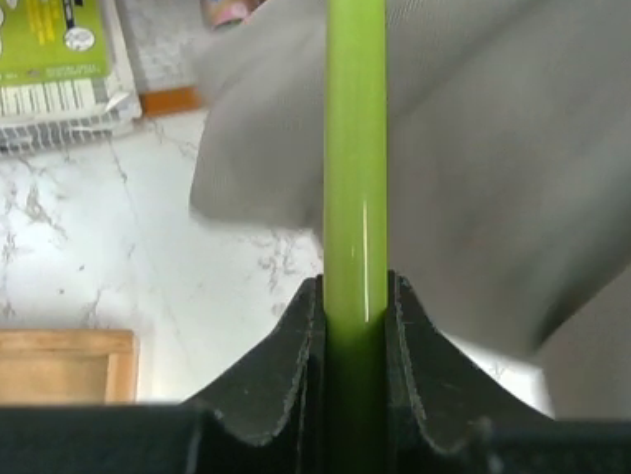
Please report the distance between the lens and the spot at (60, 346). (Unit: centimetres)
Around 46.0 centimetres.
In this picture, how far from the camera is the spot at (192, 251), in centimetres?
Its depth is about 54.7 centimetres.
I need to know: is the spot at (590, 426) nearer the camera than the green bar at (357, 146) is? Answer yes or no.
yes
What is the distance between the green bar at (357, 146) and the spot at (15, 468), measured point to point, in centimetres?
9.1 centimetres or so.
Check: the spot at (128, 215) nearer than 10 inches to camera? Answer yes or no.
no
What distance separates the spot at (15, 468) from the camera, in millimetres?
Maybe 34 millimetres.
